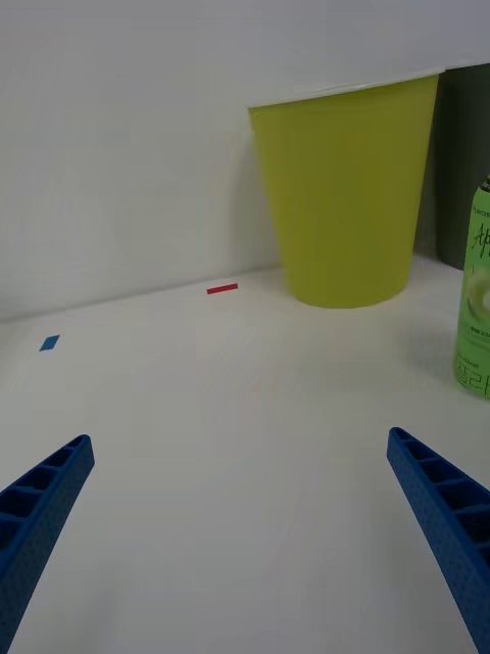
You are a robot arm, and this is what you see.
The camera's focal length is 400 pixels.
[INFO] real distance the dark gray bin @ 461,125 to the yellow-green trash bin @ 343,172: 159mm.
